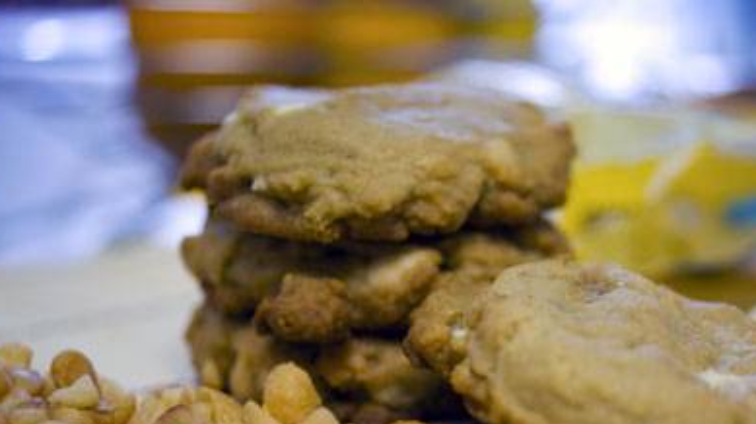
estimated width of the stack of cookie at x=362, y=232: 0.076 metres.
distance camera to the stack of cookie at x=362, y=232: 0.325 metres.
